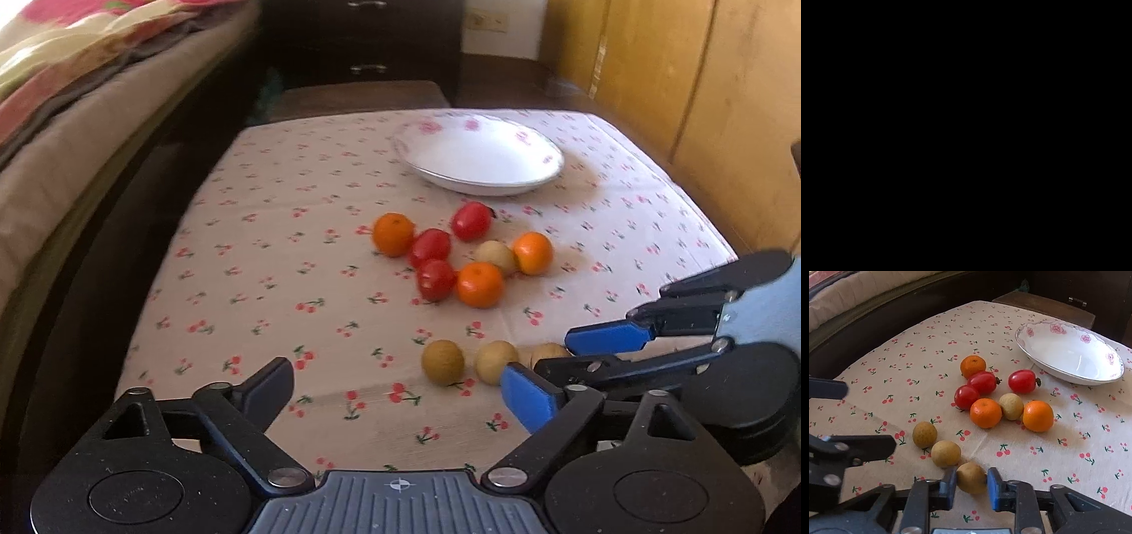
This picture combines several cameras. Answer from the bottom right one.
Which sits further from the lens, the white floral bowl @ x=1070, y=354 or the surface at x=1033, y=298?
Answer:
The surface at x=1033, y=298 is farther.
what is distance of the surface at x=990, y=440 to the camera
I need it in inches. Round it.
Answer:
It's 8 inches away.
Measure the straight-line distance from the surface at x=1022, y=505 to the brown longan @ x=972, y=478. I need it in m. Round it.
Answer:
Best guess: 0.07 meters.
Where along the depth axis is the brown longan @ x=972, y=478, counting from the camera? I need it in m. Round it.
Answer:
0.13 meters from the camera.
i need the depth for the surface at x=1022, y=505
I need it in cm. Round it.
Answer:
Approximately 7 centimeters.
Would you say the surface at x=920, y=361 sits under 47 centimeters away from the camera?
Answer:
Yes.
